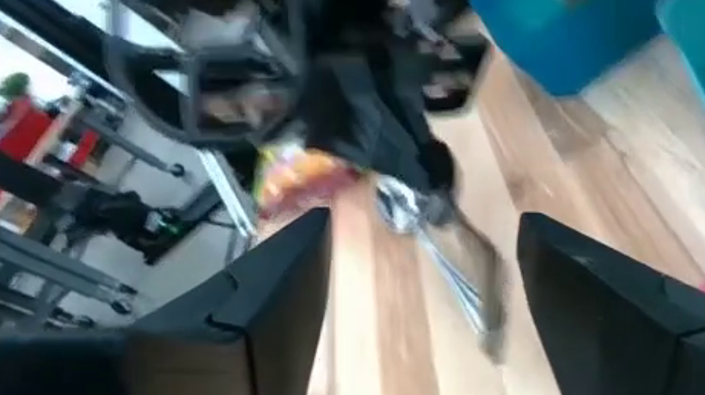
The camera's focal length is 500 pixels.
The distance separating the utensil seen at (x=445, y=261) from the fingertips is 268 mm.
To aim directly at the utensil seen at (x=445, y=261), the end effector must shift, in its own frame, down.
